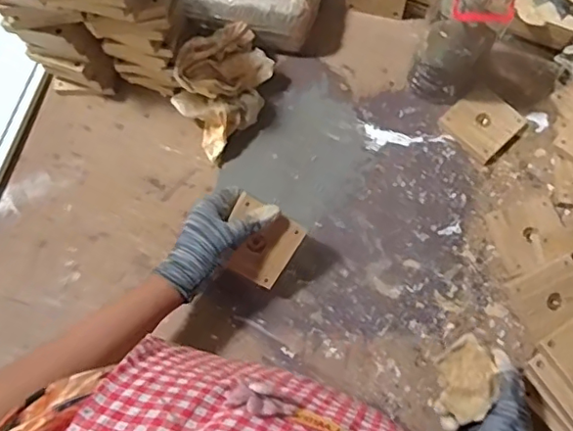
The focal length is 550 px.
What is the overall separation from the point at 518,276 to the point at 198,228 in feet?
1.230

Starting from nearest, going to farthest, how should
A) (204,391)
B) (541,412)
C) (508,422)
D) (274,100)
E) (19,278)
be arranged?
(204,391)
(508,422)
(541,412)
(19,278)
(274,100)

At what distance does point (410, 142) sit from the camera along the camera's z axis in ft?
2.426

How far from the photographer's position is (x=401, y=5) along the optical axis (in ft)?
2.530

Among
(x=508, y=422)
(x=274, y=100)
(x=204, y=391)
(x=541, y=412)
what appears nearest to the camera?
(x=204, y=391)

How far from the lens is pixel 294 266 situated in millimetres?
700

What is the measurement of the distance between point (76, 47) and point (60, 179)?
17.1 cm

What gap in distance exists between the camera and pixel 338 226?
70.4 cm

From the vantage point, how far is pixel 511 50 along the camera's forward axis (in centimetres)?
77.2

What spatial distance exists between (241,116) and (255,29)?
0.379ft

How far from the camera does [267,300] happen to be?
2.172 feet

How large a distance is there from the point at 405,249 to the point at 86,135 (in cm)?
44.3

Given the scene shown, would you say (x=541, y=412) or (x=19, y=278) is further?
(x=19, y=278)

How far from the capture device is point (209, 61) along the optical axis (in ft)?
2.366

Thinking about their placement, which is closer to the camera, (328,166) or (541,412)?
(541,412)

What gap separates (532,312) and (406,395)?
17.3 cm

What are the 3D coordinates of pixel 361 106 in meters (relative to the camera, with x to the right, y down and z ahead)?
(0.103, -0.150, 0.760)

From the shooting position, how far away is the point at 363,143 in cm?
74.0

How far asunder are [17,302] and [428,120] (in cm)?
57.2

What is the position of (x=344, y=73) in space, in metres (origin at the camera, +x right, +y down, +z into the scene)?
(0.081, -0.197, 0.773)

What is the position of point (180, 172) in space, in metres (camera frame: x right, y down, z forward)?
(-0.140, -0.056, 0.729)

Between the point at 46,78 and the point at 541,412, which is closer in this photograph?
the point at 541,412

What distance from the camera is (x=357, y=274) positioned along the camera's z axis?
67.4cm
